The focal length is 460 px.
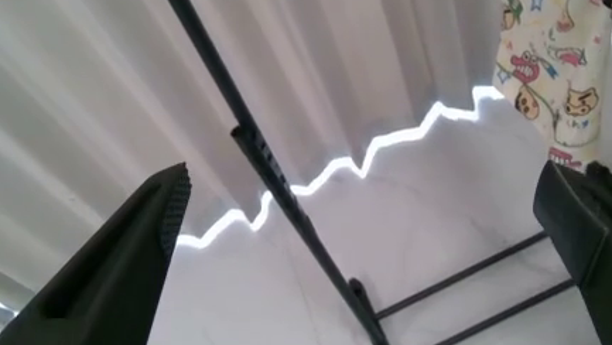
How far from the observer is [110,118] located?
1.200 metres

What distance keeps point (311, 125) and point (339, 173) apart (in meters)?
0.206

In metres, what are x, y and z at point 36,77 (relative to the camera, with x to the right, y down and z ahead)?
(-0.622, -0.219, 1.083)

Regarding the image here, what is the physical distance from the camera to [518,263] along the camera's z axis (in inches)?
43.45

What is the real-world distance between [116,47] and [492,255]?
105.3 cm

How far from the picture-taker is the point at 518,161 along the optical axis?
1298 mm

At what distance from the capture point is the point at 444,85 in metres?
1.449

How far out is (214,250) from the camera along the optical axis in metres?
1.479

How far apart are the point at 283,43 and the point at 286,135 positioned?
0.288 meters

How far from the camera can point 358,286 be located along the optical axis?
120.2 centimetres

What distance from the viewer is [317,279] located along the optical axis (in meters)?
1.275

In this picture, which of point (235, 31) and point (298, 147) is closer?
point (235, 31)

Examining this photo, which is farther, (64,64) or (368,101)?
(368,101)

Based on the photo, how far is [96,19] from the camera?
104.6 cm

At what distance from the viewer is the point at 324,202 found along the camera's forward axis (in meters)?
1.452

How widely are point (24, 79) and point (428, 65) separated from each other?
1074 millimetres

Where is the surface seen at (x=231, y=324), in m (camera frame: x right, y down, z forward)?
(-0.208, 0.428, 1.273)

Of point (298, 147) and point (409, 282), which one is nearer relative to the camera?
point (409, 282)

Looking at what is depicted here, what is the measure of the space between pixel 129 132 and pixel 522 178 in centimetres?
108.6

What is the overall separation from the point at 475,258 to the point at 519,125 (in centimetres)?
48.2

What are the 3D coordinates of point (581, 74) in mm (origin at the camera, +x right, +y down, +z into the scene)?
(351, -125, 566)
